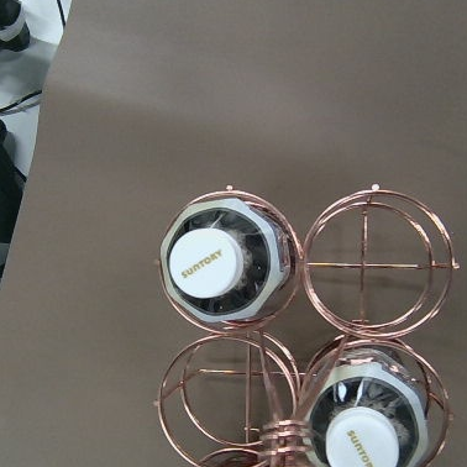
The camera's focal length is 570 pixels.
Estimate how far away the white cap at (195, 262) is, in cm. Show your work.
Real size ≈ 3.8 cm
Edge pixels: (168, 262), (242, 262)
Size in the image = 242 − 168 = 74 px
Depth = focal length × real size / size in the image = 570 × 3.8 / 74 = 29.3 cm
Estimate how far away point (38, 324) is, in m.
0.48
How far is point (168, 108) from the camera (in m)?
0.47
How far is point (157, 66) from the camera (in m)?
0.47
